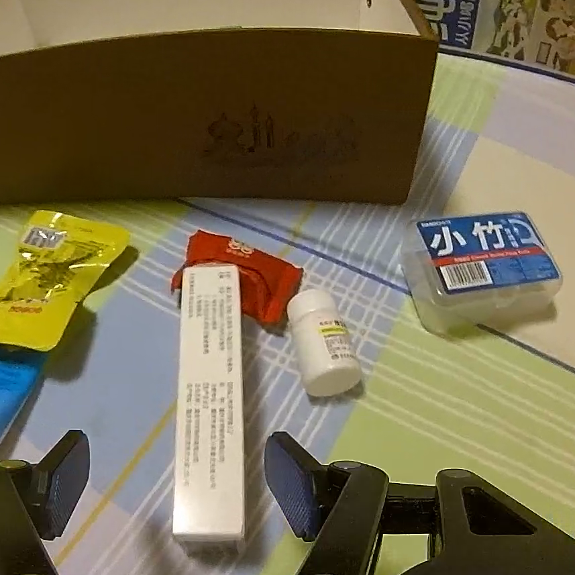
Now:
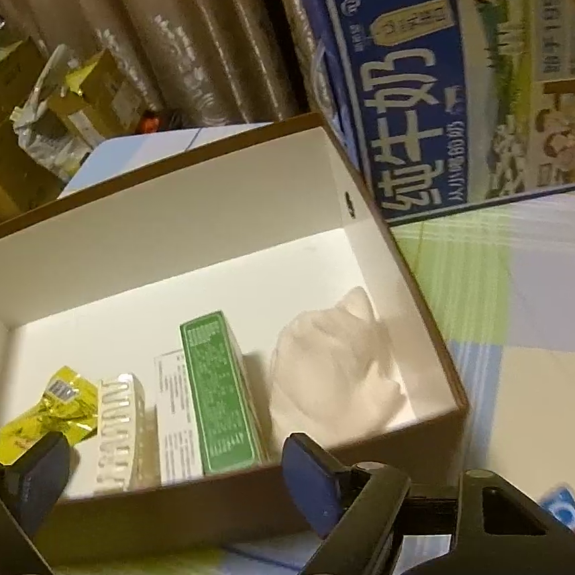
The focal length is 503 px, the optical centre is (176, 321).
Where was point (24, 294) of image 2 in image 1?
[65, 18]
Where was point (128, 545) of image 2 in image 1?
[107, 161]
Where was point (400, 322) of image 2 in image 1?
hidden
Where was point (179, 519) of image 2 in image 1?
[172, 104]
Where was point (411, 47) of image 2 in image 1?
out of view
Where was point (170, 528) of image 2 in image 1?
[158, 124]
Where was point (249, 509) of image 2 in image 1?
[236, 109]
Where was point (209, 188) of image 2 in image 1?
out of view
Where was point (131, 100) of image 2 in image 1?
out of view
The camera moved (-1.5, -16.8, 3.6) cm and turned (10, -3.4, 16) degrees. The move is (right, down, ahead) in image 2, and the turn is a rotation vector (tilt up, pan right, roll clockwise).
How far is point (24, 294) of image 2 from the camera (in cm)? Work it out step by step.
Match in image 1: (65, 18)
Lens distortion: too large to triangulate
Estimated depth ≈ 46.2 cm
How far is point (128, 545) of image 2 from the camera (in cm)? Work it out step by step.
Match in image 1: (107, 161)
Lens distortion: too large to triangulate
Estimated depth ≈ 28.1 cm
